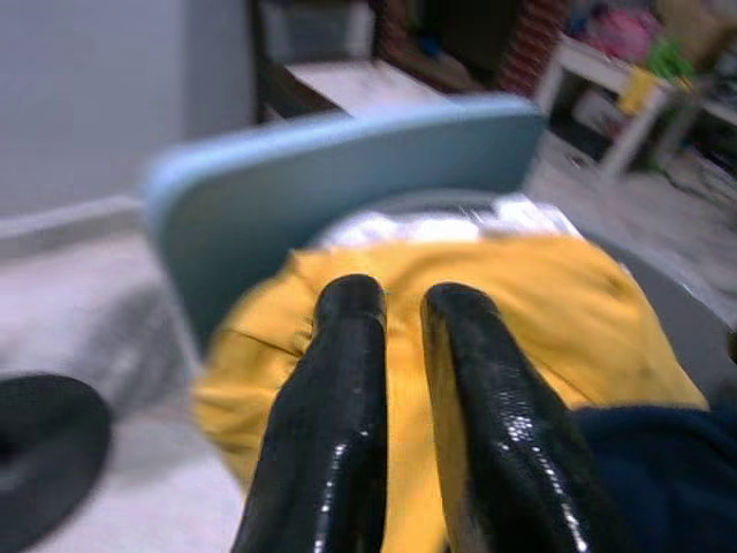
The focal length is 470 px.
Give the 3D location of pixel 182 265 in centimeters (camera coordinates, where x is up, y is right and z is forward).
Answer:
(0.5, -10.0, 24.6)

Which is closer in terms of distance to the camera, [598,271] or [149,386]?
[598,271]

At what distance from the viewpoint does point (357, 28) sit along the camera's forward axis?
3.436 ft

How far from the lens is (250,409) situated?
20.0 centimetres

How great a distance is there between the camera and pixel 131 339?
84.8cm

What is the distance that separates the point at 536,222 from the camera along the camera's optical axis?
0.304 m

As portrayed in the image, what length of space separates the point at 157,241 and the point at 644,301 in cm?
24.4

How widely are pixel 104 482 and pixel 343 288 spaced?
776 mm

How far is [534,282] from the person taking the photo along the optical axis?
0.726 ft

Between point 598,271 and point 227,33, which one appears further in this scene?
point 227,33

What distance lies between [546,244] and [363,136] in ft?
0.412

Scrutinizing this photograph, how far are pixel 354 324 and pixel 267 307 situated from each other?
152 millimetres

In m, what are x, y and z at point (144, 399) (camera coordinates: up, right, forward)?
(-0.210, -0.384, 0.784)

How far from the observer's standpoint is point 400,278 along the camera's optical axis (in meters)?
0.223

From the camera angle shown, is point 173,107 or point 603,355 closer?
point 603,355

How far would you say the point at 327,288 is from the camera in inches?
3.81

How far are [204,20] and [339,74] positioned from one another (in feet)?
0.910

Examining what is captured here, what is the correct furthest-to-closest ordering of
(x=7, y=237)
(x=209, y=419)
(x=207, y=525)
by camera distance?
1. (x=7, y=237)
2. (x=207, y=525)
3. (x=209, y=419)

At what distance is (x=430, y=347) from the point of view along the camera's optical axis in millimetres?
101

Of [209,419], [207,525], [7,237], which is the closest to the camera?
[209,419]

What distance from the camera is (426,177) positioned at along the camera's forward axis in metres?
0.342

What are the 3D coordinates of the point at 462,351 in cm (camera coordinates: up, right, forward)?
(-1.2, 1.4, 7.2)

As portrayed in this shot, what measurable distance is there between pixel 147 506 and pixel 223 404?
1.952 ft
